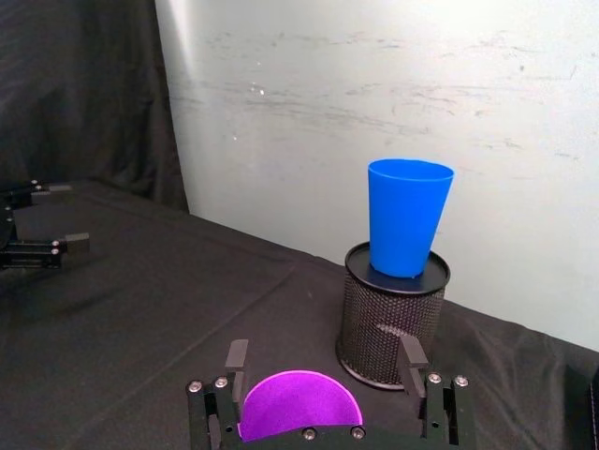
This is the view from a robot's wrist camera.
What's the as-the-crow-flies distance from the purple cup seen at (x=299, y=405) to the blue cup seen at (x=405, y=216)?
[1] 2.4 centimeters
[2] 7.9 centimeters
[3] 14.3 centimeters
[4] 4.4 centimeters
3
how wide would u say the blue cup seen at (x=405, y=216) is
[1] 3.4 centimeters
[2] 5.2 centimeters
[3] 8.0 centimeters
2
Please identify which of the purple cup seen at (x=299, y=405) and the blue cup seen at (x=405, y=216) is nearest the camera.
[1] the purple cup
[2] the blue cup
1
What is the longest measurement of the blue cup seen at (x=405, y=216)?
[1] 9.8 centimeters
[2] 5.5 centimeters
1
